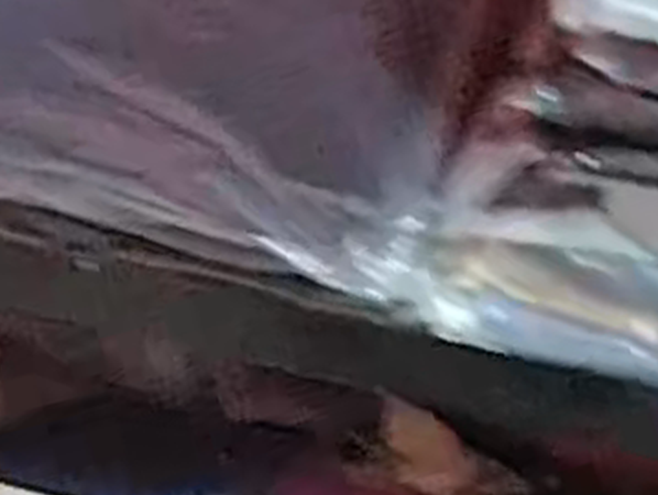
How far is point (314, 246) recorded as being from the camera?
61.0 cm

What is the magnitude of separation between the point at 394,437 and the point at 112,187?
2.351 ft

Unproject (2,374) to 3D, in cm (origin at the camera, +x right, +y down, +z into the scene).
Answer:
(-36.4, 14.2, 144.2)

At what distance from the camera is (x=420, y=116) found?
2.252ft

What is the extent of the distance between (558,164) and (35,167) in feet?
0.851

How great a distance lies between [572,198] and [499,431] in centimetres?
68.1

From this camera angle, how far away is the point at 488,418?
1.282 metres

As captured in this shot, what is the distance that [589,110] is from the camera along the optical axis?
601 mm

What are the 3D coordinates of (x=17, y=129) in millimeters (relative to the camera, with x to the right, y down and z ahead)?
(-158, -60, 655)

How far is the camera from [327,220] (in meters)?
0.614

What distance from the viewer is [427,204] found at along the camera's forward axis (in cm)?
65.8

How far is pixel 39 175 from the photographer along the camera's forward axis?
646 mm

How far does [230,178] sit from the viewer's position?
624mm

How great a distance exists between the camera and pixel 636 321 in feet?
2.114

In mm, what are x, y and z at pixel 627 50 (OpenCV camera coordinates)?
(135, -89, 581)
